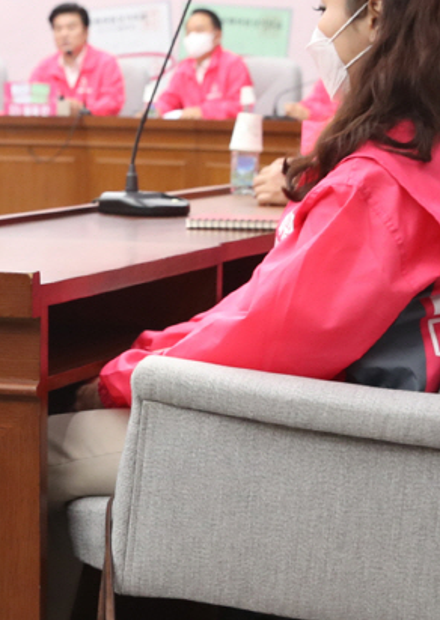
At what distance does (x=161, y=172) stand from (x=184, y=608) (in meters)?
4.38

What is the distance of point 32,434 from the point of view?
1783 mm

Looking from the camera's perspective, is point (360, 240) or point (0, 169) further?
point (0, 169)

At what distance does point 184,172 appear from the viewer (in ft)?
20.7

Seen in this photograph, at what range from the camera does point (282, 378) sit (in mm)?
1701

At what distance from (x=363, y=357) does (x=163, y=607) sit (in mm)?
613

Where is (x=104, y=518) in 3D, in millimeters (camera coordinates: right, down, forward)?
(-149, 269, 1795)

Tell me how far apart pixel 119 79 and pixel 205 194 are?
14.2ft

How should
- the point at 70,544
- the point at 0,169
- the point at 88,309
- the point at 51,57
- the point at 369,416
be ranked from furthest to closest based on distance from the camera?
the point at 51,57, the point at 0,169, the point at 88,309, the point at 70,544, the point at 369,416

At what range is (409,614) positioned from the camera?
5.39 ft

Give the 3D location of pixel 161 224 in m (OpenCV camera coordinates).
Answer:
(-0.11, -0.17, 2.78)

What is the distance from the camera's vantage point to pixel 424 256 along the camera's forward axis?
1706 millimetres

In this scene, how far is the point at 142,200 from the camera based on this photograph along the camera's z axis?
9.72ft

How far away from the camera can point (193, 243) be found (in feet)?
7.74

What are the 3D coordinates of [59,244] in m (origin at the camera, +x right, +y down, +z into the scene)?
(-0.25, -0.10, 2.21)

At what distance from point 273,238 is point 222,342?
0.90 m

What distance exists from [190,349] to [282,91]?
5.69 metres

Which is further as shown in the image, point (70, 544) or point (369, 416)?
point (70, 544)

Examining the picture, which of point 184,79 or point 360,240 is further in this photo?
point 184,79

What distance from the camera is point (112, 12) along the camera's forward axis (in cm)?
887

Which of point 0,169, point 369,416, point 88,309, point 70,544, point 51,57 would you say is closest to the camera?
point 369,416

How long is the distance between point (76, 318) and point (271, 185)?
33.3 inches

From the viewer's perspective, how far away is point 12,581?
1.79 meters
